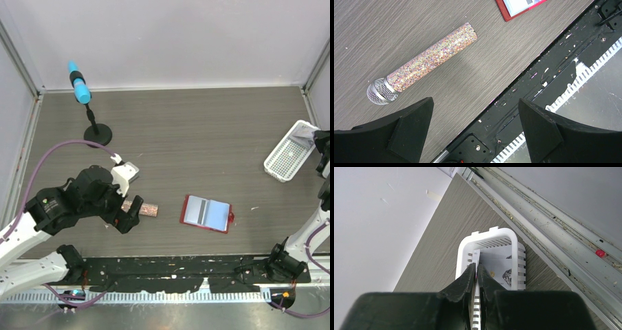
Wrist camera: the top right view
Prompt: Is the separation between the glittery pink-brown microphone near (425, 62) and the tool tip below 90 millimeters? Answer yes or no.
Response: No.

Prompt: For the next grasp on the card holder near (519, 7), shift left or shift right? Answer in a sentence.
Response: Measured against the claw, the card holder near (519, 7) lies right.

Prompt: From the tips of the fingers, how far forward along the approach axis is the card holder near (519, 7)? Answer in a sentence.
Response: Measured along the approach axis, the fingertips are short of the card holder near (519, 7) by 238 millimeters.

